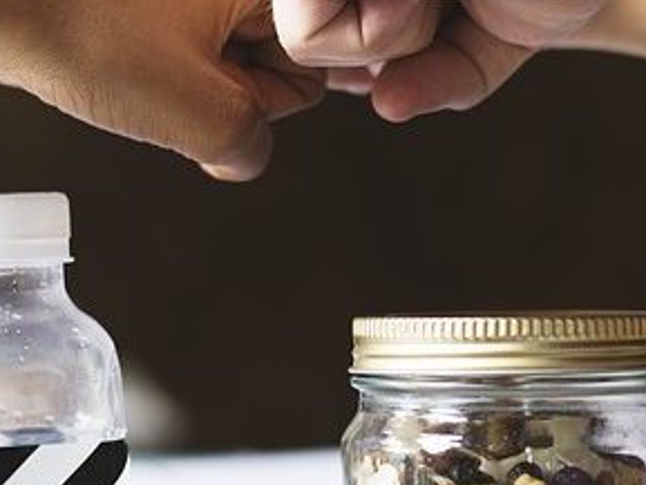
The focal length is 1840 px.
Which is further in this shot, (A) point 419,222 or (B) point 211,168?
(A) point 419,222

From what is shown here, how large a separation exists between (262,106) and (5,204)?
277 mm

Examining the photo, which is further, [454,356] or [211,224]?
[211,224]

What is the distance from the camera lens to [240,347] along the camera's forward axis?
256 centimetres

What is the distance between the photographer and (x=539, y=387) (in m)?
0.52

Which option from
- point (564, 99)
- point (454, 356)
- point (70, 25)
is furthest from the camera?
point (564, 99)

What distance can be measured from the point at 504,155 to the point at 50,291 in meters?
1.99

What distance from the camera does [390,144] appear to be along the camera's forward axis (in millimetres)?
2559

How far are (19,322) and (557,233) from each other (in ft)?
6.57

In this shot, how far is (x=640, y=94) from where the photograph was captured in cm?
251

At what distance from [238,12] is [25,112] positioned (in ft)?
5.84

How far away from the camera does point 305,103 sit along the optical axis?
0.84m

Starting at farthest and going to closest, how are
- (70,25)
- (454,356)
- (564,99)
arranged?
(564,99) → (70,25) → (454,356)

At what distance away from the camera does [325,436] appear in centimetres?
260

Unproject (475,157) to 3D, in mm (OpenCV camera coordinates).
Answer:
(211, -118, 2543)

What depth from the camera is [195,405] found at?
256 cm

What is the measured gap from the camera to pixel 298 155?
8.37 ft

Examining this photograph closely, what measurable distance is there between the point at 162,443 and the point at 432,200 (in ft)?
1.64

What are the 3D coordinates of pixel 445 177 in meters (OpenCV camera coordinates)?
(0.17, -0.09, 2.56)

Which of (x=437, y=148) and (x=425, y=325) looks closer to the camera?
(x=425, y=325)

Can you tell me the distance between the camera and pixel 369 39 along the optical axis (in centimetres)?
75

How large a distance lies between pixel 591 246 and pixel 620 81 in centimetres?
23

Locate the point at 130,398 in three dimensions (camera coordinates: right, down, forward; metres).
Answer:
(-0.26, 0.21, 2.54)
